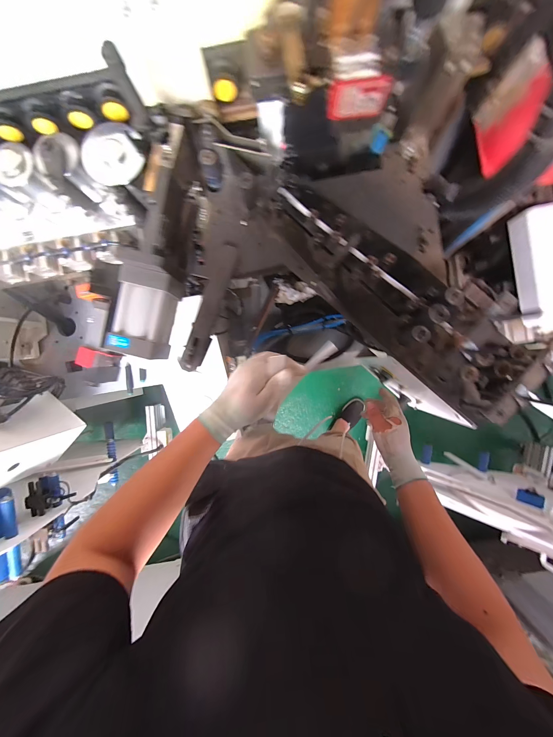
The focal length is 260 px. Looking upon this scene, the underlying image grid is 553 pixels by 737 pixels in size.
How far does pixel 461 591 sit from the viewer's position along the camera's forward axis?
0.338 m

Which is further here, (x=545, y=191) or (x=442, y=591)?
(x=545, y=191)

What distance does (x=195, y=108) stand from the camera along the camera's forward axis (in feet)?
1.335

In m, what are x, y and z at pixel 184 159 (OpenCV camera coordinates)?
(-0.141, -0.319, 0.392)

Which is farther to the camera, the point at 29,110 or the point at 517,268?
the point at 517,268

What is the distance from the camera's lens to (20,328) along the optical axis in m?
0.746

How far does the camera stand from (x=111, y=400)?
37.13 inches

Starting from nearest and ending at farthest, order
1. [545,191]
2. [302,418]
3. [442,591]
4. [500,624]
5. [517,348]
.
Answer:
[500,624] → [442,591] → [517,348] → [545,191] → [302,418]

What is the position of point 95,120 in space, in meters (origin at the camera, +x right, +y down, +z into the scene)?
(-0.287, -0.393, 0.407)

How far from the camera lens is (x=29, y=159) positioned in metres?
0.401

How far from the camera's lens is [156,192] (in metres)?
0.363

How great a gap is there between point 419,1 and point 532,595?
2009 mm

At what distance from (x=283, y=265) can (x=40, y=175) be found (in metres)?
0.407

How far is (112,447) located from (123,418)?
35.3cm

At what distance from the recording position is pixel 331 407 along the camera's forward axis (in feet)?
4.571

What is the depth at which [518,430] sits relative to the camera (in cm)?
139.1

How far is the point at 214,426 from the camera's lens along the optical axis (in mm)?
362

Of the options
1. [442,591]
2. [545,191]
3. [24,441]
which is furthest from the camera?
[24,441]

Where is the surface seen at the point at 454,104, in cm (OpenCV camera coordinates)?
(34.7, -51.4, 50.0)

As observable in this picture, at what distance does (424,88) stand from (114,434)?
1.597 meters

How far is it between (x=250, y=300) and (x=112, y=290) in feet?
1.335

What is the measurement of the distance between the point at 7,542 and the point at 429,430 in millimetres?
1682

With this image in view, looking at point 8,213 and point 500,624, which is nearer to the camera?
point 500,624
